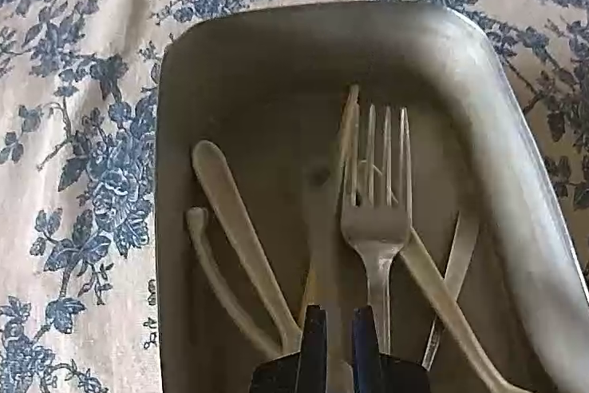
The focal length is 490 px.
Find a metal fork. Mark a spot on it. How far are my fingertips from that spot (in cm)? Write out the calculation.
Where the fingertips would meet: at (339, 327), depth: about 13.1 cm
Metal fork: at (373, 223), depth: about 18.3 cm
Ahead = object depth - fingertip depth = 18.3 - 13.1 = 5.2 cm
Right of the fingertips: about 1.3 cm
Down from the fingertips: about -2.6 cm
Straight-line distance = sqrt(ahead^2 + right^2 + down^2) = sqrt(5.2^2 + 1.3^2 + (-2.6)^2) = 6.0 cm
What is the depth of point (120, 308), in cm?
17.2
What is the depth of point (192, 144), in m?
0.194
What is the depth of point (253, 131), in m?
0.207
